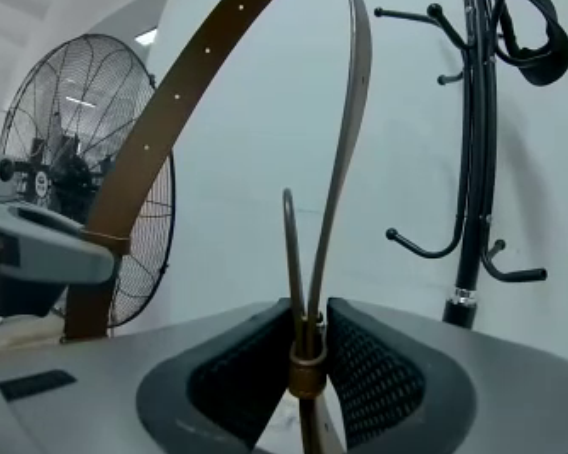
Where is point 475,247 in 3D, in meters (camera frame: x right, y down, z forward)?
(0.276, 0.041, 0.322)

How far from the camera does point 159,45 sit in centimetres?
103.7

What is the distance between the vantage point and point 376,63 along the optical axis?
0.606m

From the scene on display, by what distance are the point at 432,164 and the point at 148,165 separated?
632 mm

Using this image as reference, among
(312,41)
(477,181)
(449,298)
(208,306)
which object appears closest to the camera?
(477,181)

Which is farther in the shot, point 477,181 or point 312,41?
point 312,41

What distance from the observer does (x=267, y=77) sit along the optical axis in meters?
0.766

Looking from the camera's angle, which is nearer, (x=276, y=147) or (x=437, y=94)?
(x=437, y=94)

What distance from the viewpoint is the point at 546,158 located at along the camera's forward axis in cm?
43.9

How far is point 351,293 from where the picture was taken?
2.307 feet

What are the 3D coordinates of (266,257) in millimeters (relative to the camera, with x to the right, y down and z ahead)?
(-56, 96, 814)

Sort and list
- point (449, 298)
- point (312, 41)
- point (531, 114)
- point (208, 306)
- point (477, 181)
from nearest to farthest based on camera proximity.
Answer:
1. point (477, 181)
2. point (449, 298)
3. point (531, 114)
4. point (312, 41)
5. point (208, 306)

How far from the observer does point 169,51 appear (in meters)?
0.997

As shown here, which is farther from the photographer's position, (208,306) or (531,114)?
(208,306)

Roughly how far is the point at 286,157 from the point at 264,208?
0.570 feet

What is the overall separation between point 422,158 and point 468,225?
0.325m

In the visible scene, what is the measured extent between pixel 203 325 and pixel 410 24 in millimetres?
860

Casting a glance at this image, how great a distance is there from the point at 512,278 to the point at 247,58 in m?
0.967

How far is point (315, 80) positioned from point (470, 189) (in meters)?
0.576

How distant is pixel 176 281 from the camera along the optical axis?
1.013 meters

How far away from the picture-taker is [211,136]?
34.98 inches

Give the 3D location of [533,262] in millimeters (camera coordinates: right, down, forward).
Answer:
(610, 123, 484)

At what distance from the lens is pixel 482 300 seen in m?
0.546
